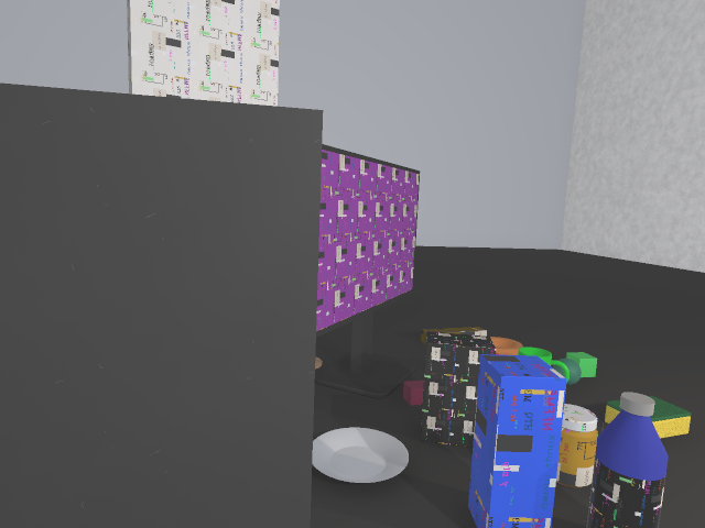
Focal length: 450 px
From the look of it, the box at pixel (x=516, y=442) is 474 mm from the camera.
From the look of it, the plate at pixel (x=359, y=454) is 659 mm from the camera.
From the look of it, the jar at pixel (x=577, y=447) is 594 mm from the camera.
From the look of it, the bottle at pixel (x=628, y=469) is 451 mm from the camera.
From the look of it, the surface at (x=462, y=338) is 722 mm from the camera.
From the look of it, the surface at (x=72, y=472) is 284 mm from the camera.
